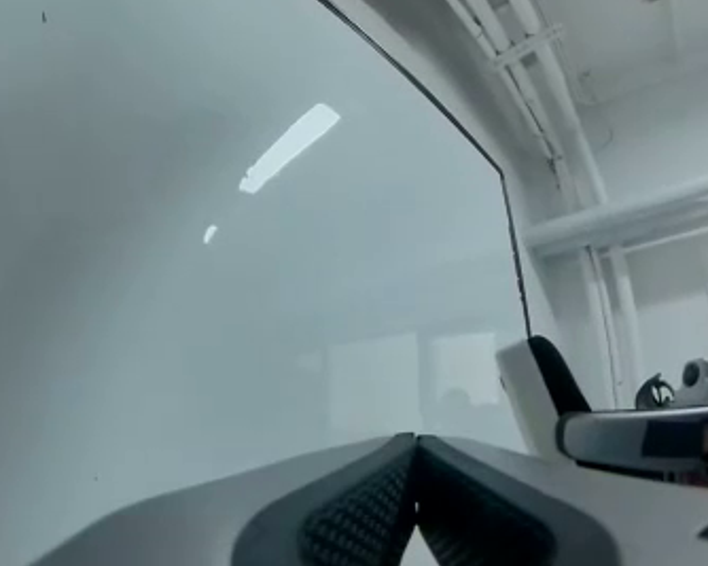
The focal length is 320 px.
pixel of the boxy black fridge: not in this picture
